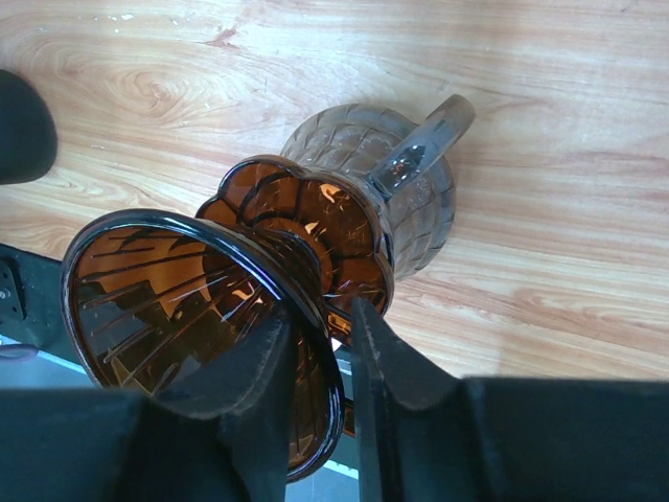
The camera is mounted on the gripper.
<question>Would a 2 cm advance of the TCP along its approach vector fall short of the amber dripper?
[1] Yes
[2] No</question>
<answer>[1]</answer>
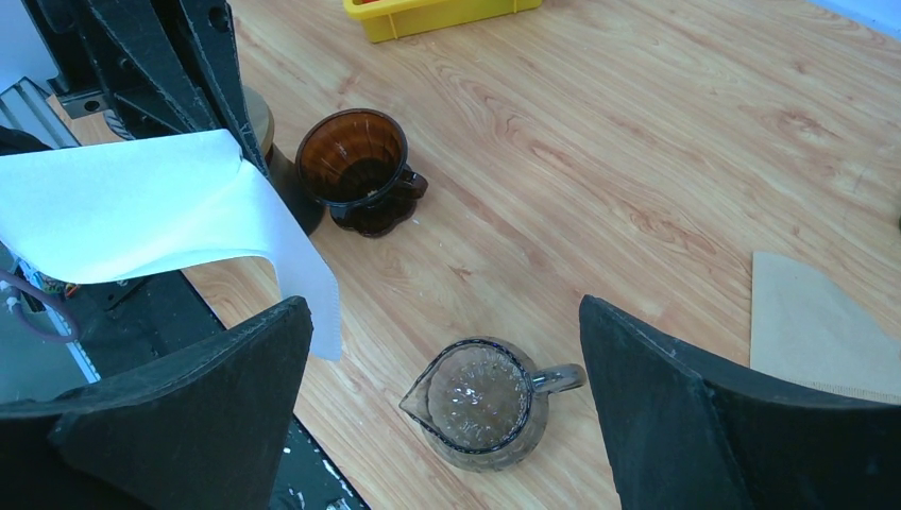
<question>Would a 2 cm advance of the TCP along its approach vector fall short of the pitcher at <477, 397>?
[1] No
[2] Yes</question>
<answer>[2]</answer>
